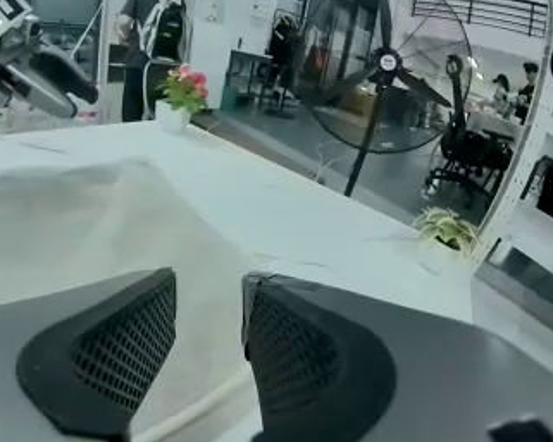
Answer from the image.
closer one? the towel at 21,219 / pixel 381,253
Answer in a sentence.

The towel at 21,219 is the nearer one.

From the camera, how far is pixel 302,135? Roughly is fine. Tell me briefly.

Roughly 110 inches from the viewpoint.

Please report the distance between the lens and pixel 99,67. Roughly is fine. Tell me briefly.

Looks like 80 inches.

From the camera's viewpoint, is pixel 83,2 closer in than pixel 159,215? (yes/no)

no

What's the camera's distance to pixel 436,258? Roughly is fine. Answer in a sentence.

Its depth is about 13 inches.

